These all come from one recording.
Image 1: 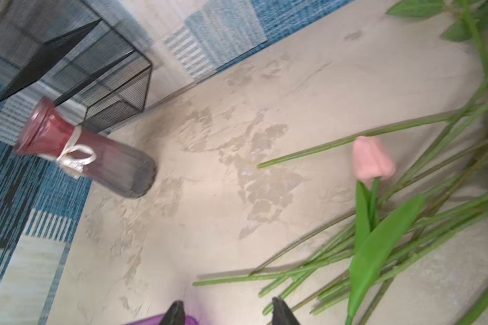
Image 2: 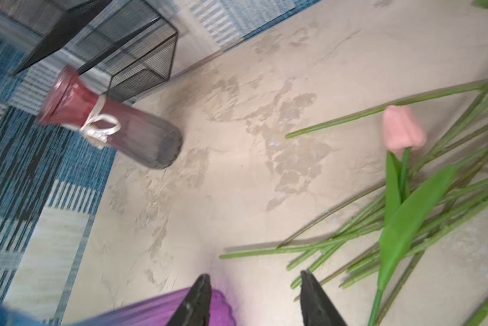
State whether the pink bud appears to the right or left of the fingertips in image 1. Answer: right
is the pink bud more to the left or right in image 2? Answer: right
